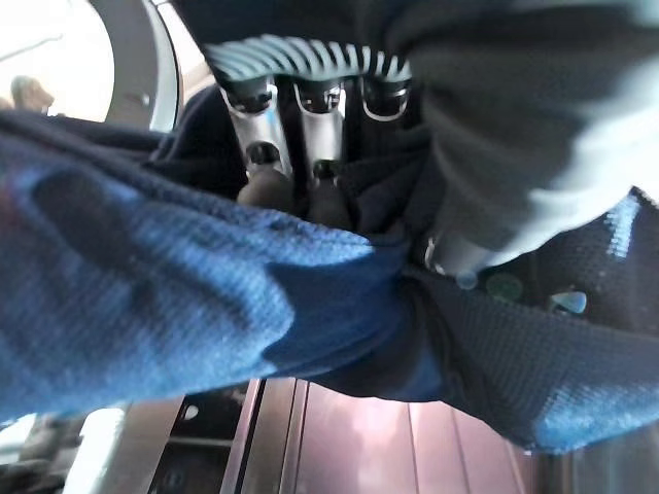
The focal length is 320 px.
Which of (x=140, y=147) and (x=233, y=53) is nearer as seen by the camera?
(x=233, y=53)

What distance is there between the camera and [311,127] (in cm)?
9.1

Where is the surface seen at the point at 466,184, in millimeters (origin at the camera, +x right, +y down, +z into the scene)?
(27, -17, 68)

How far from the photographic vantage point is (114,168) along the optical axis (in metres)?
0.076

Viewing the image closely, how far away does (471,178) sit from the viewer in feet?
0.218

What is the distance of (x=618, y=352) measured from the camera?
0.274ft

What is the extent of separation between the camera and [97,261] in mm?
75

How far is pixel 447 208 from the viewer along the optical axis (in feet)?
0.254

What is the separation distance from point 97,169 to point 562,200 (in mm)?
100

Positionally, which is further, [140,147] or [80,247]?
[140,147]

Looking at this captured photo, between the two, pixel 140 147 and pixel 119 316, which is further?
pixel 140 147

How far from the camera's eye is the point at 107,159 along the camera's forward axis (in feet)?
0.250

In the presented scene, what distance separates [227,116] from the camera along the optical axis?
0.100 metres

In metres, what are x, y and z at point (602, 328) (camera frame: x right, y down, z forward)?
(0.069, 0.016, 0.084)

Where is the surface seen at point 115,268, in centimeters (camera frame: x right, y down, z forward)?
(-5.1, 0.1, 7.5)

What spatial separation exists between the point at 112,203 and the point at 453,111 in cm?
7.6

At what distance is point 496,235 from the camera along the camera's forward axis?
0.073 m

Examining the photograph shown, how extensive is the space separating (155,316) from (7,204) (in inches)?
1.71

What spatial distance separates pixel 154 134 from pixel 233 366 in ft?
0.260

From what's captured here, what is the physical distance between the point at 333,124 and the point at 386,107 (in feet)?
0.055

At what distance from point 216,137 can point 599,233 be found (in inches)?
4.45
